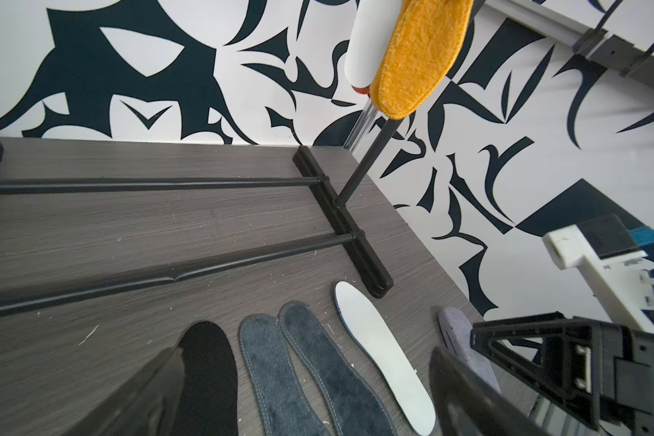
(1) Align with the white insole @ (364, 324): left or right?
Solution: For the white insole @ (364, 324), it's right.
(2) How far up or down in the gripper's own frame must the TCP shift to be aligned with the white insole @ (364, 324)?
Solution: Go 9.8 inches down.
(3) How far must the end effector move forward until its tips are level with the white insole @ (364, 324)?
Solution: Close to 9.5 inches.
